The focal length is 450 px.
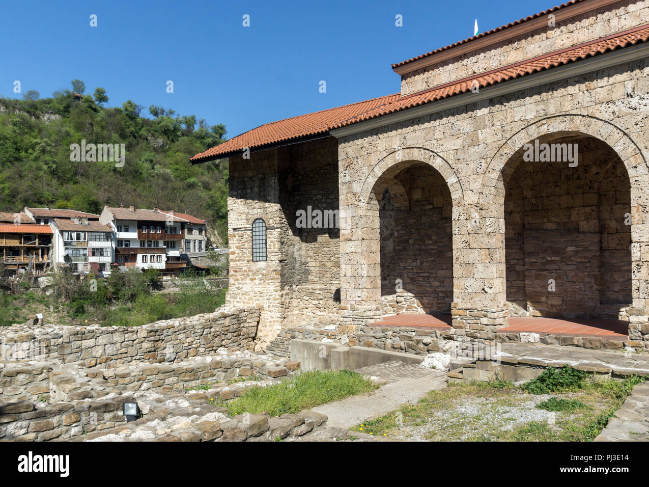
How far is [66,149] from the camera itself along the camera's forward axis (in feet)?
209

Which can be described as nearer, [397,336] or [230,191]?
[397,336]

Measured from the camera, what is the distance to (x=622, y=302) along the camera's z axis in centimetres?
1014

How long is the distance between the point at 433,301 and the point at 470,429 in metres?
8.42

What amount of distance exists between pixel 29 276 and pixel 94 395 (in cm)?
4010

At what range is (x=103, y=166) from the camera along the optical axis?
6235 cm

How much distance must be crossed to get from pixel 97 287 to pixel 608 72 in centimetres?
4064

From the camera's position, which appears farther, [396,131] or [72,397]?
[396,131]

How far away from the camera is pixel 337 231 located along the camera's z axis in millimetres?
16001

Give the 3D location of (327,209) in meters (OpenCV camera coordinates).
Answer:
(0.09, -1.21, 15.97)

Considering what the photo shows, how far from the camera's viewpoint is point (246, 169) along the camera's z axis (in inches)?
678

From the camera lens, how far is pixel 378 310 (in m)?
12.0

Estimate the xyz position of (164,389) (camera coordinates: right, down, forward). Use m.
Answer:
(-3.26, 2.98, 9.19)

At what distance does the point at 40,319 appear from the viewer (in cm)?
1652

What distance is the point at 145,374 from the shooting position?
9.88 meters

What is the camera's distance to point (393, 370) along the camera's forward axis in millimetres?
9340

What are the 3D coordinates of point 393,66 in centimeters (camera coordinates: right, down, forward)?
(212, -542, 1387)

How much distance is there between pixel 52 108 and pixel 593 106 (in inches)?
3516

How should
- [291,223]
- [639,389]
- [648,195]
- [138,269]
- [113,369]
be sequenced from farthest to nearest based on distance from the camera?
[138,269] > [291,223] > [113,369] > [648,195] > [639,389]

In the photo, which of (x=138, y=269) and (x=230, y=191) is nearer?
(x=230, y=191)

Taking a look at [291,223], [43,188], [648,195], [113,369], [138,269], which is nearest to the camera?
[648,195]

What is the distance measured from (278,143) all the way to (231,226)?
13.8 feet

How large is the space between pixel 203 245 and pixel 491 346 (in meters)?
49.3
